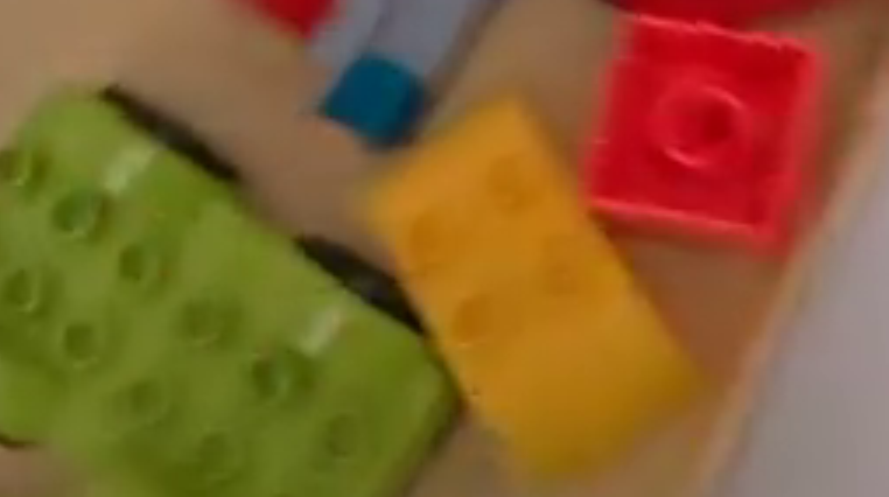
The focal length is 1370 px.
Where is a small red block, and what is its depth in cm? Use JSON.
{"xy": [708, 131], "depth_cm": 21.4}
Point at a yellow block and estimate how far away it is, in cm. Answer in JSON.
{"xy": [526, 285], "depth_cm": 21.5}
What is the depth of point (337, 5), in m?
0.235
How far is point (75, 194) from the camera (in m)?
0.232
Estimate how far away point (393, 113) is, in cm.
23.4
